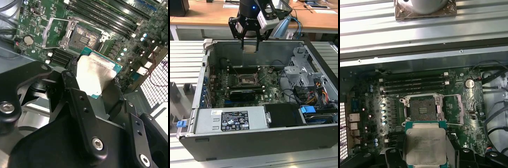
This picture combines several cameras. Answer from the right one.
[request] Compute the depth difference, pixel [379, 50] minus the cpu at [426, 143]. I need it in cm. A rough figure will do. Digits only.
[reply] 4
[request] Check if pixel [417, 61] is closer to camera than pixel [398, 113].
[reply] Yes.
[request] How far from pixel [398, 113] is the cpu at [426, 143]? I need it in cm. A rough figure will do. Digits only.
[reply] 19
